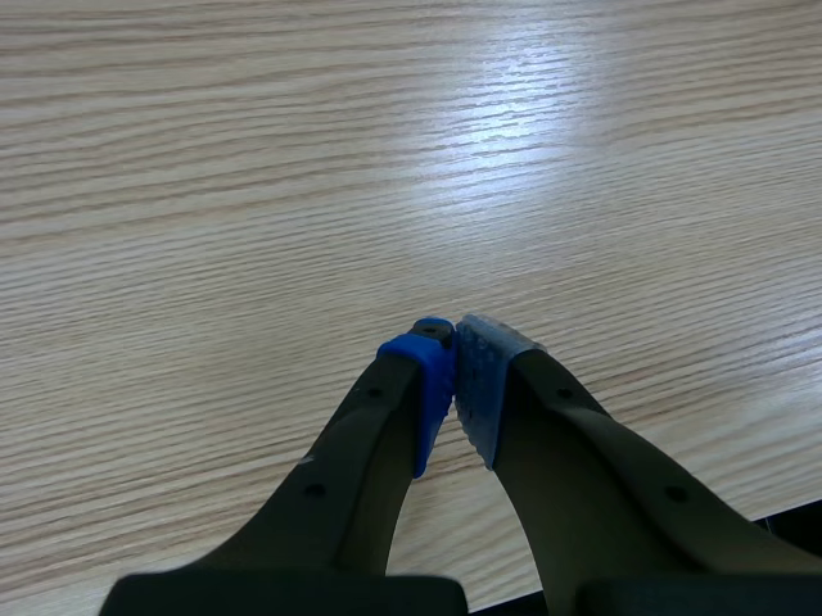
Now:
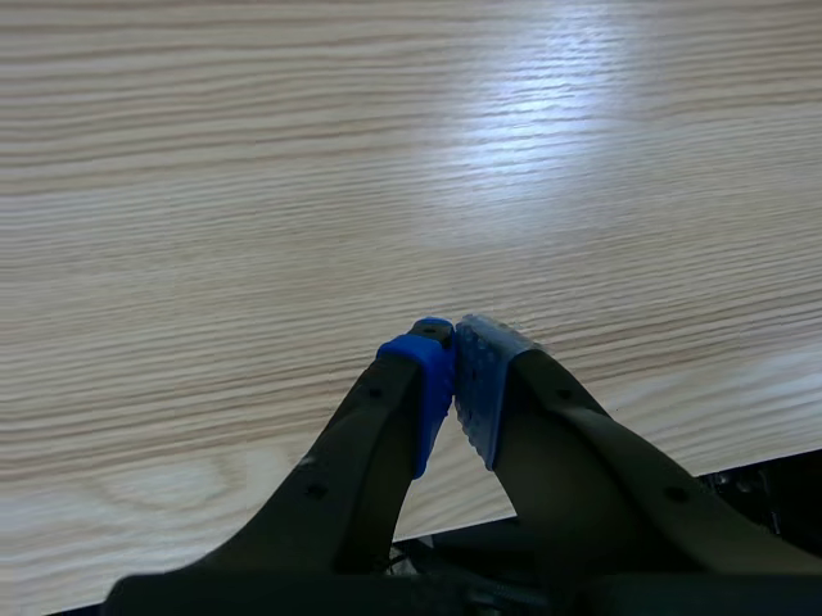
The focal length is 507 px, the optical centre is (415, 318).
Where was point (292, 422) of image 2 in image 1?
[208, 524]
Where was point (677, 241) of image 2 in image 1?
[642, 278]
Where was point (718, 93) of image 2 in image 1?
[674, 111]
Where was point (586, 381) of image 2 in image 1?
hidden
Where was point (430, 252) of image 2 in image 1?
[363, 310]
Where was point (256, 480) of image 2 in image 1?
hidden
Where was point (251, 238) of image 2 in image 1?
[150, 308]
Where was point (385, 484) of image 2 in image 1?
on the gripper
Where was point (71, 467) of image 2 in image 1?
out of view
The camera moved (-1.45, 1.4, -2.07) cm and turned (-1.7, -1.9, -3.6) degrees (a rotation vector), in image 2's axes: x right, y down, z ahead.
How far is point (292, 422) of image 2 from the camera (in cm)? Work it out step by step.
Same point in image 1: (208, 524)
Lens distortion: small
Without the rotation = (208, 524) rotated by (1.7, 1.9, 3.6) degrees = (218, 492)
Disparity in x = 218 − 292 = -74 px
Pixels from centre = 218 − 415 = -197 px
Depth = (focal length × move right − pixels from centre × move ahead) ÷ disparity = (507 × (-1.45) − (-197) × (-2.07)) ÷ (-74) = (-735.15 − 407.79) ÷ (-74) = -1142.94 ÷ (-74) = 15.4 cm
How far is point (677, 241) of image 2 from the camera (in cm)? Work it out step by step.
Same point in image 1: (642, 278)
Lens distortion: small
Without the rotation = (642, 278) rotated by (1.7, 1.9, 3.6) degrees = (666, 277)
Disparity in y = 277 − 241 = 36 px
Pixels from centre = 277 − 318 = -41 px
Depth = (focal length × move down − pixels from centre × move ahead) ÷ disparity = (507 × 1.4 − (-41) × (-2.07)) ÷ 36 = (709.8 − 84.87) ÷ 36 = 624.93 ÷ 36 = 17.4 cm
